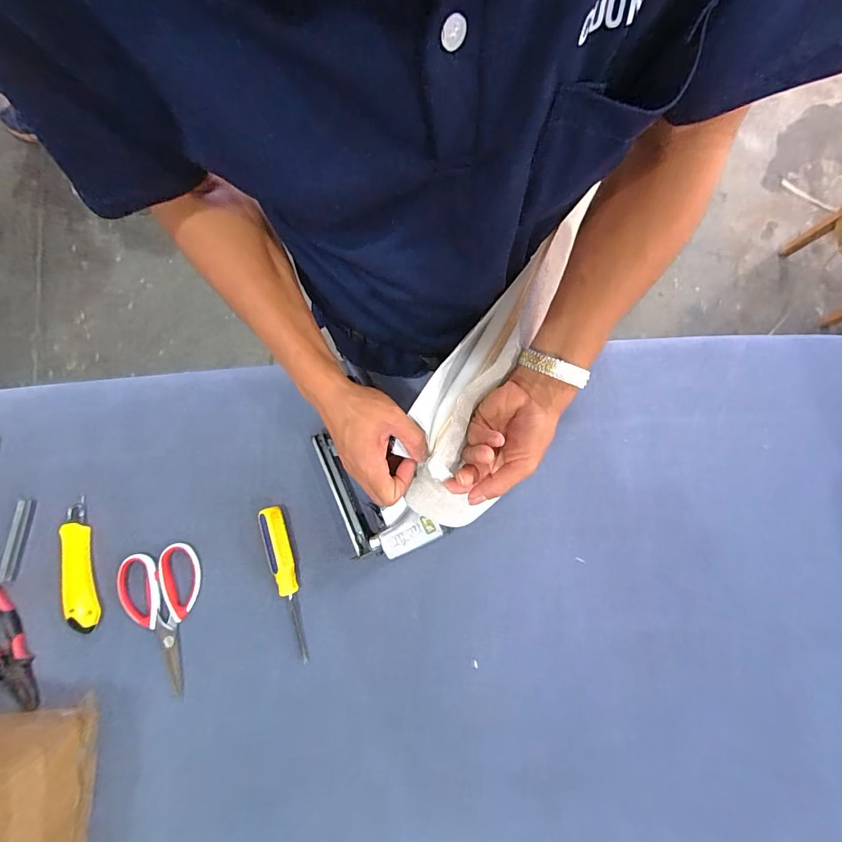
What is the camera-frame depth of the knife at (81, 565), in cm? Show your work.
Edges: (70, 507), (86, 633)
Actual size parallel to the image plane ≈ 16.6 cm
Size in the image = √((86 − 70)² + (633 − 507)²) = 127 px
Focal length ≈ 390 px
Distance from the camera = focal length × actual size / size in the image = 390 × 16.6 / 127 = 51.0 cm
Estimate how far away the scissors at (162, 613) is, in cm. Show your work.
Edges: (195, 549), (171, 686)
Actual size parallel to the image plane ≈ 17.8 cm
Size in the image = √((195 − 171)² + (686 − 549)²) = 139 px
Distance from the camera = focal length × actual size / size in the image = 390 × 17.8 / 139 = 49.9 cm
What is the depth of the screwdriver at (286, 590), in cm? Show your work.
Edges: (268, 506), (307, 662)
Actual size parallel to the image plane ≈ 20.9 cm
Size in the image = √((307 − 268)² + (662 − 506)²) = 161 px
Distance from the camera = focal length × actual size / size in the image = 390 × 20.9 / 161 = 50.6 cm
